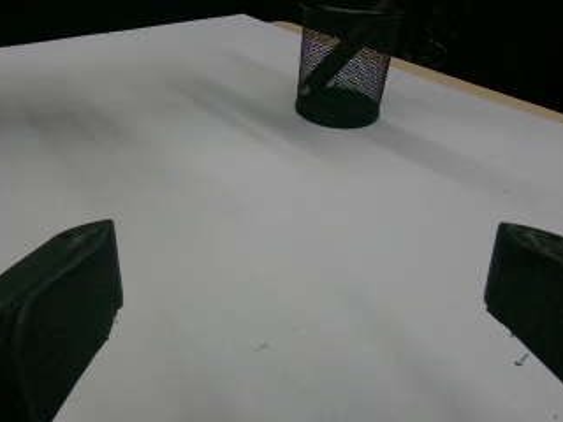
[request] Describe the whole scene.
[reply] A white surface with a few small dark marks fills most of the view, and the background beyond it is dark. A black mesh holder with a dark, elongated object inside stands near the far edge. Two dark gripper fingers reach in from the left and right sides.
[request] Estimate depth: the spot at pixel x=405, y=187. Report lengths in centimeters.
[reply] 28.5
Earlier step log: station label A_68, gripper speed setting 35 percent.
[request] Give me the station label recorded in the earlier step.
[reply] A_68
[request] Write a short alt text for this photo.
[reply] A black mesh holder stands on a white tabletop, seen between two dark gripper fingers.
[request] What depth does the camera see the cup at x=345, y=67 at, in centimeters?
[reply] 32.0
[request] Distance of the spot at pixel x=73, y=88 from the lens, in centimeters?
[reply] 39.6
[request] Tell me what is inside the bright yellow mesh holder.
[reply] The mesh holder is black, not yellow, and it has a dark, elongated object inside.
